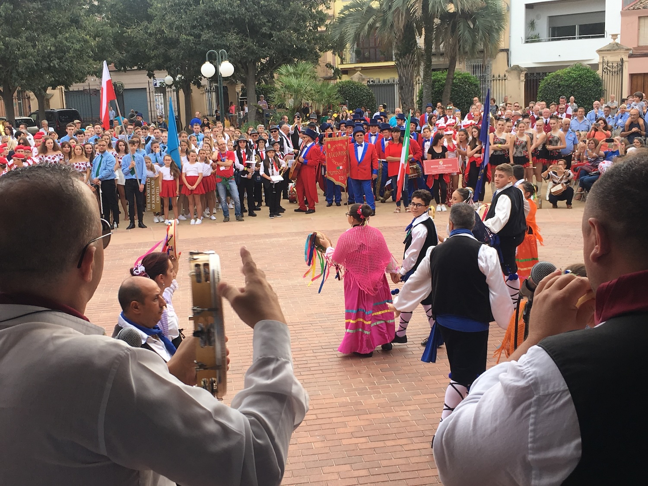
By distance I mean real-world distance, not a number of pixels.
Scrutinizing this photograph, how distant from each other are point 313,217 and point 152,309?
39.9 feet

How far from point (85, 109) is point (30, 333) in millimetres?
46927

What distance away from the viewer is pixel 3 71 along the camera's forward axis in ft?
95.5

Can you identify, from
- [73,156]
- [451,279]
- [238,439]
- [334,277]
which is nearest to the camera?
[238,439]

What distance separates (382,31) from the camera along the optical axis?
30.8m

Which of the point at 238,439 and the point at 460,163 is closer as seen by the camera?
the point at 238,439

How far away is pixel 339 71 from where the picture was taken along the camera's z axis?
42.2 m

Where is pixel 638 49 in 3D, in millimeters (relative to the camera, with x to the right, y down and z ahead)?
(15591, -9566, 34469)

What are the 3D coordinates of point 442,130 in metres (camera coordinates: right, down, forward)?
(3.26, -3.10, 19.11)

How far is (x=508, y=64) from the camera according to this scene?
134 ft

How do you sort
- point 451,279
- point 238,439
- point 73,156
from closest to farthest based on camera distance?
point 238,439, point 451,279, point 73,156

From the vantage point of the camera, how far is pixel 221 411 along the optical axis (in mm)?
1637

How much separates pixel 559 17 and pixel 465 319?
40240mm

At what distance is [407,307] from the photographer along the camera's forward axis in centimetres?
664

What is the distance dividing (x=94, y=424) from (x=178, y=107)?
123 ft

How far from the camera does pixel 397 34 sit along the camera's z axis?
3058 cm

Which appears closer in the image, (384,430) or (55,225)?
(55,225)

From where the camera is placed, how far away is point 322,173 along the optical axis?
1867 cm

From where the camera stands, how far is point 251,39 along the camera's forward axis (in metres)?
32.9

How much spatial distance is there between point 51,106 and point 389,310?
43.0 m

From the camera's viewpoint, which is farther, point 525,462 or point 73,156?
point 73,156

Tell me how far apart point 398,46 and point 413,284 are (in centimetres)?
2677

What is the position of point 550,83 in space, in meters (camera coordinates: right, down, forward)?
(10.61, -7.47, 32.59)
